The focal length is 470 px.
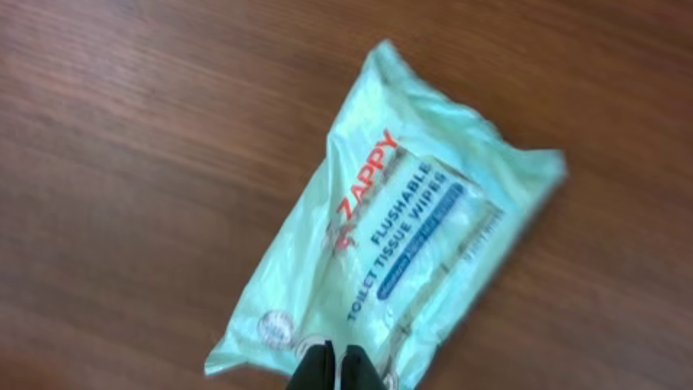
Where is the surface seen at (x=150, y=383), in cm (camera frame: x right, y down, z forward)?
(-8.1, 7.8, 19.2)

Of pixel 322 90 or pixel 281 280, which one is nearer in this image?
pixel 281 280

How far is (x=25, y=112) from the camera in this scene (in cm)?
19.6

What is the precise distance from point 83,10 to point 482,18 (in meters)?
0.170

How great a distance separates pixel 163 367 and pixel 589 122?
20.4 centimetres

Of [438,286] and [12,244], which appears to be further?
[12,244]

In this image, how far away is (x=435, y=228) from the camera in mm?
162

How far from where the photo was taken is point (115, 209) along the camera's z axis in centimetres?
19.5

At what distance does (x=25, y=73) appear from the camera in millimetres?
196

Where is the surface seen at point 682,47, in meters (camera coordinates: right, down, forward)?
(0.141, -0.062, 0.199)

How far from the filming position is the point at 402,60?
19.6 cm

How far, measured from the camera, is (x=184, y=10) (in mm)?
198

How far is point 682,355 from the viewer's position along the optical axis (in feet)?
0.637

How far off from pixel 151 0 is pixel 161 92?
0.040m

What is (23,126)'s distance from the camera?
0.196 metres

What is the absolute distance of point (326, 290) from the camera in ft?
0.543

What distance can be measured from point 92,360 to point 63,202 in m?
0.067

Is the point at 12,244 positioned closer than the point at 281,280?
No

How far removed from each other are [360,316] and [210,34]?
0.430ft

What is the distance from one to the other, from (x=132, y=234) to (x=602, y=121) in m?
0.202

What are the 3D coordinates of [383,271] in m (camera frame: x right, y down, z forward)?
(0.013, 0.027, 0.163)
